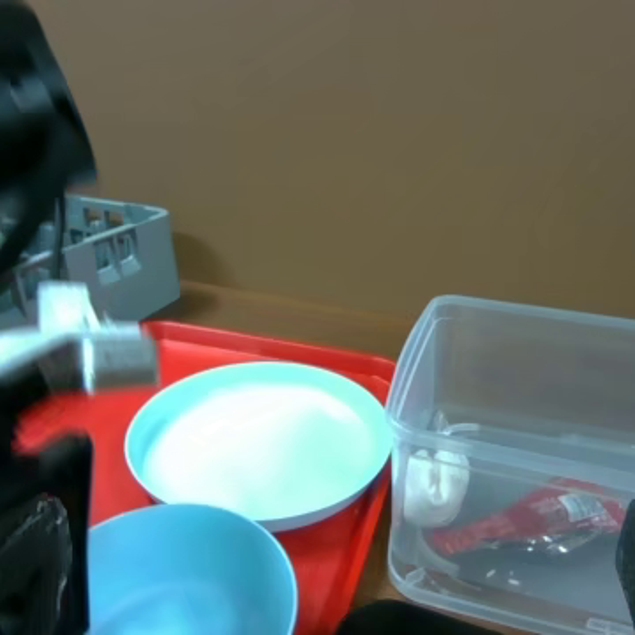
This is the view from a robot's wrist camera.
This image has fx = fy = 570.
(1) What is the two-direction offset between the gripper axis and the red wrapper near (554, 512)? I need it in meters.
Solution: 0.108 m to the right; 0.144 m down
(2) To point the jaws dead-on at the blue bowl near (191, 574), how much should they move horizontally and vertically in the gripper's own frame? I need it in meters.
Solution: 0.079 m to the left; 0.171 m down
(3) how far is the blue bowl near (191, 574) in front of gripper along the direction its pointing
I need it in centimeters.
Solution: 13.8 cm
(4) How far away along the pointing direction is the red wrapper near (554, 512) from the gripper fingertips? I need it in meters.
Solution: 0.155 m
